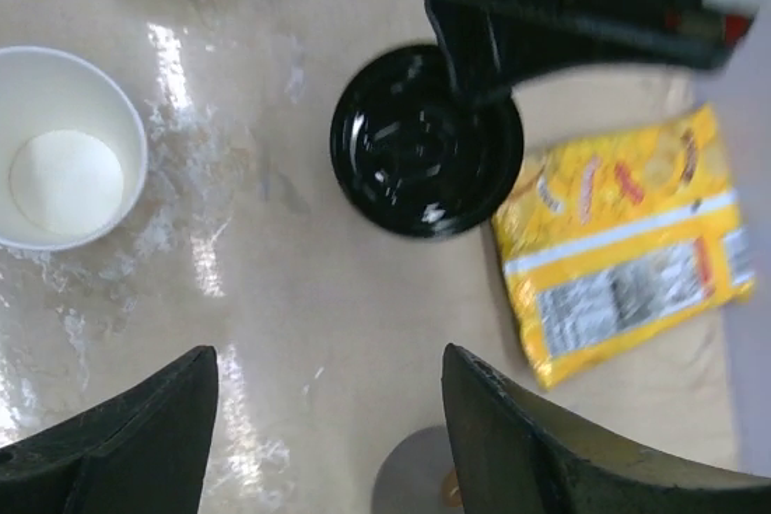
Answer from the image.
### Pick the one closer to the gripper's fingertips: the black lid or the cup?
the black lid

### Horizontal direction for moving the cup to the yellow snack packet? (left/right)
right

### From the camera's point of view, does the yellow snack packet need to move closer or farther to get to the black lid?
closer

### is the cup down or up from the yellow snack packet in the photo? one word answer
up

